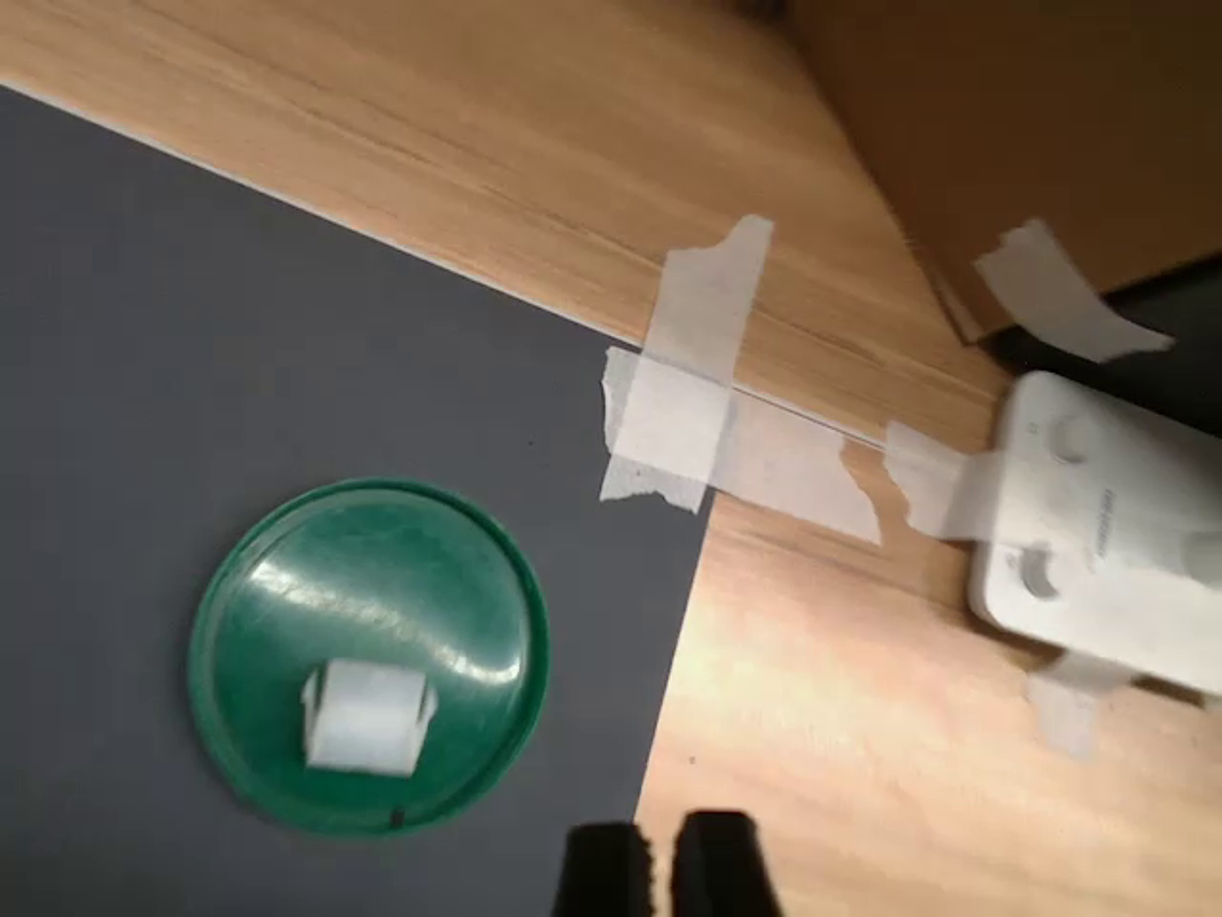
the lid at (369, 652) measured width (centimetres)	8.8
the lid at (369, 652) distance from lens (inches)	11.5
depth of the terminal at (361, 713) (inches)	10.8
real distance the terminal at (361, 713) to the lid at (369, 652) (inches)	0.8
